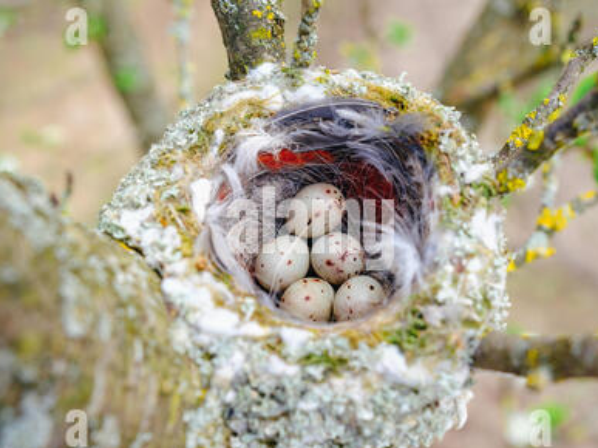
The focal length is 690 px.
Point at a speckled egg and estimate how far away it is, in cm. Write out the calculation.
Pixel: (315, 210)
Edge pixels: (289, 230), (340, 192)
Size in pixels = sqrt((340 - 289)**2 + (230 - 192)**2) = 64 px
Actual size ~ 1.8 cm
Depth = focal length * actual size / size in pixels = 690 * 1.8 / 64 = 19.4 cm
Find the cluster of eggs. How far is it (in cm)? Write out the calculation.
Pixel: (322, 258)
Edge pixels: (297, 193), (337, 320)
Size in pixels = sqrt((337 - 297)**2 + (320 - 193)**2) = 133 px
Actual size ~ 3.7 cm
Depth = focal length * actual size / size in pixels = 690 * 3.7 / 133 = 19.2 cm
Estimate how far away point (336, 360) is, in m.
0.141
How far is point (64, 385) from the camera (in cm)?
10.8
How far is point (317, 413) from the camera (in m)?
0.137
